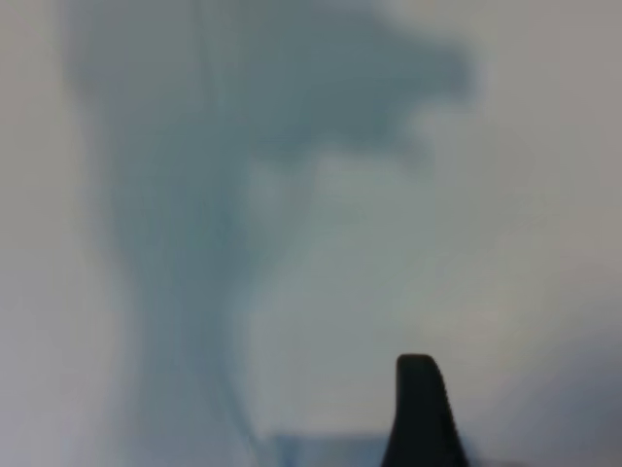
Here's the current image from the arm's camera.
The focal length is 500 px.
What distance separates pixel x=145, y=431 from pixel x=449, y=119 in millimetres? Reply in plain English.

Pixel x=145, y=431 and pixel x=449, y=119 are 230 mm apart.

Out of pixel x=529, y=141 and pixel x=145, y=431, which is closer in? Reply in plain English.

Comparing pixel x=529, y=141 with pixel x=145, y=431, the nearer to the camera is pixel x=529, y=141.

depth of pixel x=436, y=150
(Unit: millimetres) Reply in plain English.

The distance from the camera to pixel x=436, y=150 comes out to 242 mm.

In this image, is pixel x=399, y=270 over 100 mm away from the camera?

Yes.

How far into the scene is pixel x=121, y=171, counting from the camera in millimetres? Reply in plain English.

The camera sees pixel x=121, y=171 at a depth of 248 mm.

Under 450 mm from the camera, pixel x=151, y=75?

Yes.

